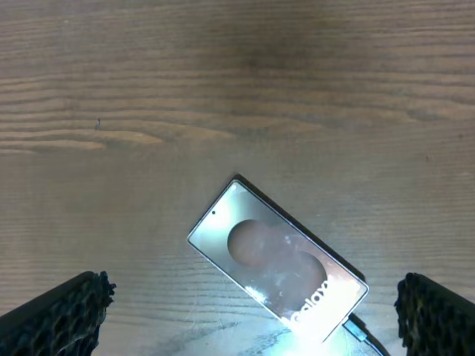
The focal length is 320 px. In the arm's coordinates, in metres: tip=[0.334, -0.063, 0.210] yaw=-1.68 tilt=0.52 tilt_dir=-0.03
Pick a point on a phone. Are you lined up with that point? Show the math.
Phone: at (256, 244)
Where the gripper would land: (261, 229)
Error right in the image ≈ -0.004 m
Error up in the image ≈ -0.015 m
Image right, in the arm's axes = (cos(yaw), sin(yaw)) = (cos(-1.68), sin(-1.68)) = (-0.109, -0.994)
Image up, in the arm's axes = (-sin(yaw), cos(yaw)) = (0.994, -0.109)
Move = error right · image right + error up · image up = -0.004 · (-0.109, -0.994) + (-0.015) · (0.994, -0.109) = (-0.014, 0.006) m
Target = tip + move = (0.334, -0.063) + (-0.014, 0.006) = (0.320, -0.057) m
Distance to move = √((-0.014)² + 0.006²) = 0.015 m
Lined up (within 0.02 m)? 0.015 < 0.02, so yes
